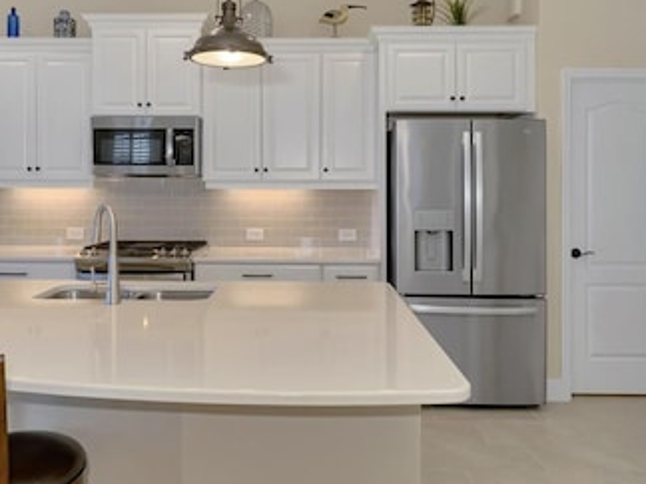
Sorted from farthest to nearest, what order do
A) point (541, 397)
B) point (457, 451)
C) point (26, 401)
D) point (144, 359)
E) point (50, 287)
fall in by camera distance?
point (541, 397), point (457, 451), point (50, 287), point (26, 401), point (144, 359)

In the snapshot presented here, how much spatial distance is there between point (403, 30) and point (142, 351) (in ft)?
10.4

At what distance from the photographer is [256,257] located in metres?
4.42

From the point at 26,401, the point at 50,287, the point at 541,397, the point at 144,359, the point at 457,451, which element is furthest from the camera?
the point at 541,397

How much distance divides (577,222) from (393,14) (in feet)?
6.55

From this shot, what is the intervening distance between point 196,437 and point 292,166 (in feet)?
9.20

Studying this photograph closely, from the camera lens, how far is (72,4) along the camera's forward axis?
4830mm

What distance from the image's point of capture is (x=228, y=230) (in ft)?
16.2

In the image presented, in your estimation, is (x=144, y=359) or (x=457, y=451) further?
(x=457, y=451)

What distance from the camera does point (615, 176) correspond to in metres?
4.41

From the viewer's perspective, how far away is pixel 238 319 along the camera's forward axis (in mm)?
2260

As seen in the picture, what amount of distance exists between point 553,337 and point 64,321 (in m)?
3.28

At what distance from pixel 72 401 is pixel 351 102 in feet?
10.0

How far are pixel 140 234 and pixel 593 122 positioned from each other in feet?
10.8

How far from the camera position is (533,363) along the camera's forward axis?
4265mm

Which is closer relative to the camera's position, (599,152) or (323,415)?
(323,415)

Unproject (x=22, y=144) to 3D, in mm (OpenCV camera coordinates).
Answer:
(-2150, -702, 4586)

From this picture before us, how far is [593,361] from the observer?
4.49 metres

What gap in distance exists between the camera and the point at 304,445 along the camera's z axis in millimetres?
1989

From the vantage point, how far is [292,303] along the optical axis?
101 inches

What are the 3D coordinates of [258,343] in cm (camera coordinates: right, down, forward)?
(-19, 29, 193)

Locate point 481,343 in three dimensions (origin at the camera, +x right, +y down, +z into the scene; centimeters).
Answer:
(100, 63, 424)

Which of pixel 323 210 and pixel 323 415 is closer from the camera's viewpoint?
pixel 323 415
